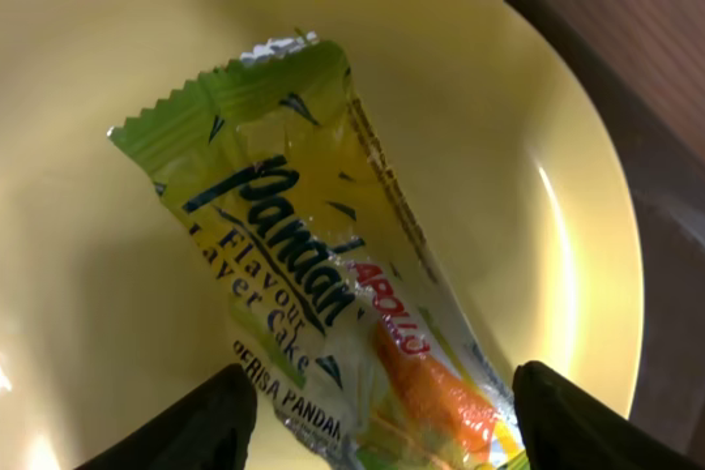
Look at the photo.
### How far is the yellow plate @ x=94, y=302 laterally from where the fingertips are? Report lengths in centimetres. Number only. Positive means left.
6

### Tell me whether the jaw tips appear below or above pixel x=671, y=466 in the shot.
above

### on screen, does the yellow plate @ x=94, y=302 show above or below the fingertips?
above

